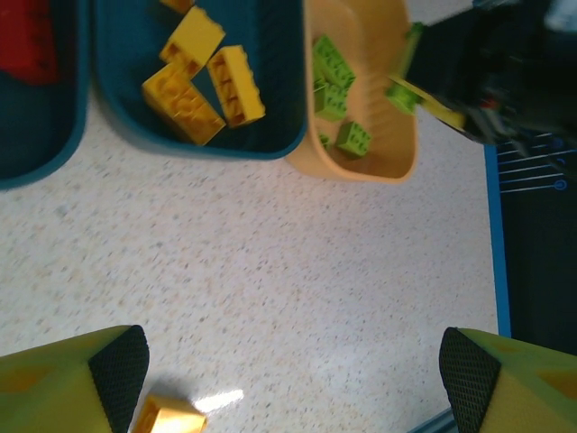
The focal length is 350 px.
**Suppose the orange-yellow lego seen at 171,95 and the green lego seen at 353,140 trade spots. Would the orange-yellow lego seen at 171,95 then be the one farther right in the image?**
Yes

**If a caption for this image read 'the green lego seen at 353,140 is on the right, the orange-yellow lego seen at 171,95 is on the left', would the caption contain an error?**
No

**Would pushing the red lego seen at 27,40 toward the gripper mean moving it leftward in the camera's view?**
No

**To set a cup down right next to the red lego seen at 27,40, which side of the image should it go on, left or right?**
Left

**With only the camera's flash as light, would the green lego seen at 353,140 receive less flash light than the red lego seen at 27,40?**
Yes

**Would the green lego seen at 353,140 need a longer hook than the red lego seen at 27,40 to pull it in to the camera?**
Yes

